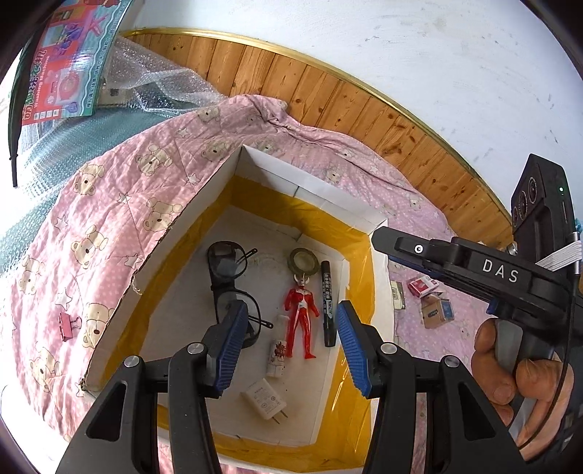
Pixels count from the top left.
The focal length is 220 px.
Query: The spot at x=330, y=325: more than 500 mm from the lens or not? Answer yes or no.
Result: no
Query: Not the pixel distance, the real one: how far is the spot at x=383, y=72 from the white cardboard box near x=309, y=190 (mm)?
Result: 439 mm
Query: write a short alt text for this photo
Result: a robot gripper reaches over an open box of small items on a bed with patterned bedding.
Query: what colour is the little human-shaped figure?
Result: mostly red
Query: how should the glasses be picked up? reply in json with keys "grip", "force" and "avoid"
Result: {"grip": "pinch the frame at the bridge or a temple arm", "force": "gentle", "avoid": "pressing on or scratching the lenses"}
Query: Can you measure the spot at x=144, y=94 to the spot at x=356, y=396 (mm)?
Result: 765 mm
